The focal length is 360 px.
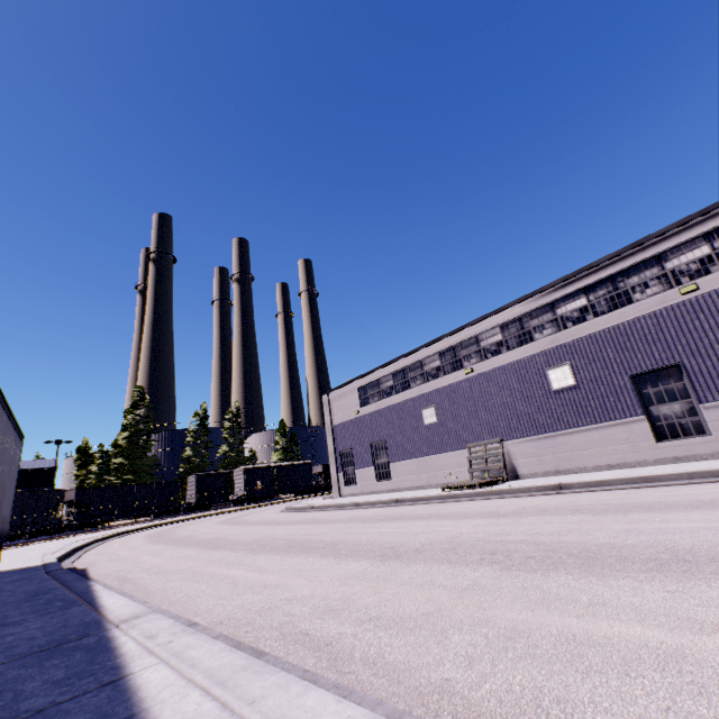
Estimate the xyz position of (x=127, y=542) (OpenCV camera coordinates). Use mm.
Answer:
(-11293, 8887, 17500)

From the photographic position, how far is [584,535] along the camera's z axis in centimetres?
527

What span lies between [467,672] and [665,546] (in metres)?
3.47

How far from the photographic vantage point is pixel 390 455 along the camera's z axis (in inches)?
886

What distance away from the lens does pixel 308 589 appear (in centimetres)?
461

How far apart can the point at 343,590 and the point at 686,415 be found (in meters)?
13.8

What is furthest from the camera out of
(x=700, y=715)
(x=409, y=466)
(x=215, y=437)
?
(x=215, y=437)

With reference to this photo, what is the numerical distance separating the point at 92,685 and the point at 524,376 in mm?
16978

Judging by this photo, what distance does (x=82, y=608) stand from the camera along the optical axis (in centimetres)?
420

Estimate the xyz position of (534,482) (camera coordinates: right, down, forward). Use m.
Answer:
(6.43, 4.53, 13.24)

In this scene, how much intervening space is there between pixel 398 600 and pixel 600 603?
5.93 feet

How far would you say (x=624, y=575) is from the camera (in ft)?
11.3

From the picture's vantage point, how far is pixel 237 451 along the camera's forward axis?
60562mm

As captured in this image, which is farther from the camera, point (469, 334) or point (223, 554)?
point (469, 334)

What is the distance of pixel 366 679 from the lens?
2318 mm

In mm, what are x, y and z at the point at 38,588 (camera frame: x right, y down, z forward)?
(-5458, 3890, 6117)

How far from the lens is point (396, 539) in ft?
23.7

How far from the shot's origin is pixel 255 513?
87.8 feet

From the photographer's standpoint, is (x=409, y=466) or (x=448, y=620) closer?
(x=448, y=620)

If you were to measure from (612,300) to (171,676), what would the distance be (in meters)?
16.9

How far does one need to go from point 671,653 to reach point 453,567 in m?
2.73

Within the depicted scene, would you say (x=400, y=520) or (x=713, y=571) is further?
(x=400, y=520)

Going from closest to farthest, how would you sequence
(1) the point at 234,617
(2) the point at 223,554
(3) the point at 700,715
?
(3) the point at 700,715, (1) the point at 234,617, (2) the point at 223,554
